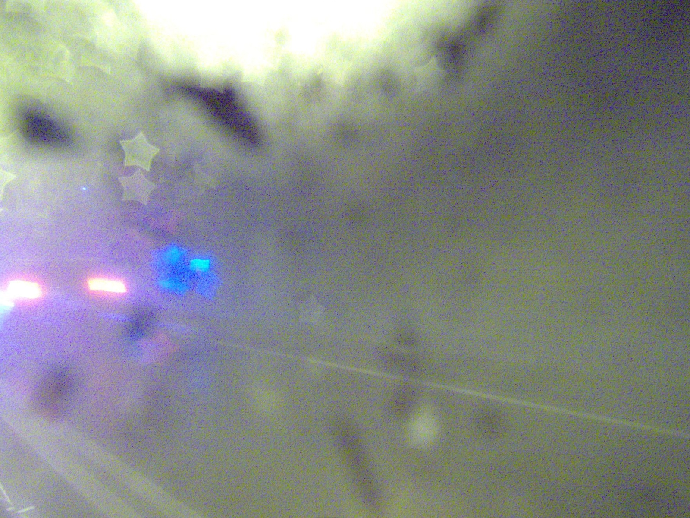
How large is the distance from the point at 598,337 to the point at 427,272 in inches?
102

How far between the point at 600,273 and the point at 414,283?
2.73 metres

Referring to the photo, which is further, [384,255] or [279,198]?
[279,198]

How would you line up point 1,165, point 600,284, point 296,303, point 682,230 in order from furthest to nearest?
point 1,165
point 296,303
point 600,284
point 682,230

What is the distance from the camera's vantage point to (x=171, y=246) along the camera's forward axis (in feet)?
41.6

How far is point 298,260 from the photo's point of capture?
30.4ft

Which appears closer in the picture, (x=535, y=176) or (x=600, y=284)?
(x=600, y=284)

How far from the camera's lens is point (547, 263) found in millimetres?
6088

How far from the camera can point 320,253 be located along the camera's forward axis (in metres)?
8.77

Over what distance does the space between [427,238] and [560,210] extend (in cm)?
206

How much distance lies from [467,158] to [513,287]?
2038 millimetres

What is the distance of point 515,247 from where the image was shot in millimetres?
6369

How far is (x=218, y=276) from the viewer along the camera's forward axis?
11.0 metres

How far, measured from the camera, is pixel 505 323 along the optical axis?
20.6 feet

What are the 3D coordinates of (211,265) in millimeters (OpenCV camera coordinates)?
(-3578, 161, 11369)

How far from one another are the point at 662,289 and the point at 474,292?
2.31 meters

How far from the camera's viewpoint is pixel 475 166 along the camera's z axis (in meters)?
6.66

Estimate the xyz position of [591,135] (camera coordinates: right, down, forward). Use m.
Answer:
(3.21, -1.56, 5.70)

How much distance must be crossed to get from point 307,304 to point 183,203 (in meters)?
5.57

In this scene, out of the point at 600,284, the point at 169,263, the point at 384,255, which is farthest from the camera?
the point at 169,263

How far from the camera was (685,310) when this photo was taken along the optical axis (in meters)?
5.07

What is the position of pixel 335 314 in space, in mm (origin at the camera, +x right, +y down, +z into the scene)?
(-189, 1049, 8392)
